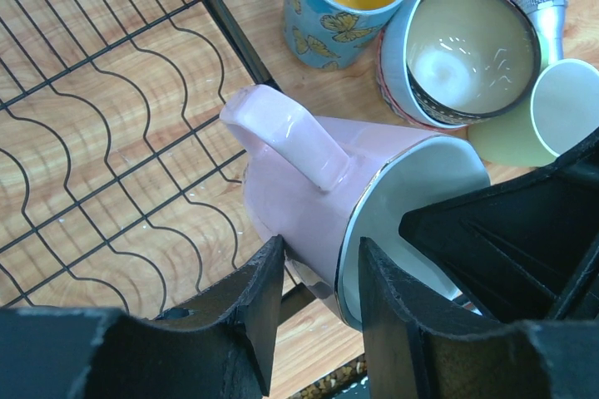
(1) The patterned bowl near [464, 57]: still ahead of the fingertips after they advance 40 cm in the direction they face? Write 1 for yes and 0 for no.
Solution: 0
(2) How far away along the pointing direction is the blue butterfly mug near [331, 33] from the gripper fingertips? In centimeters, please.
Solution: About 18.3 cm
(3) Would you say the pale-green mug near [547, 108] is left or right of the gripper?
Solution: Right
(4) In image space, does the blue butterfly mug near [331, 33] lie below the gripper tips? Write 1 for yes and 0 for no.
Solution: 0
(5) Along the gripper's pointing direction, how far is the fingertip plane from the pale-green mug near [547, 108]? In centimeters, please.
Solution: About 18.8 cm
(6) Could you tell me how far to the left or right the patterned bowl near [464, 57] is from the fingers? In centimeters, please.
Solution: 12.6 cm right
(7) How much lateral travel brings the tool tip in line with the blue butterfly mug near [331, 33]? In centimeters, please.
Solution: 0.6 cm right
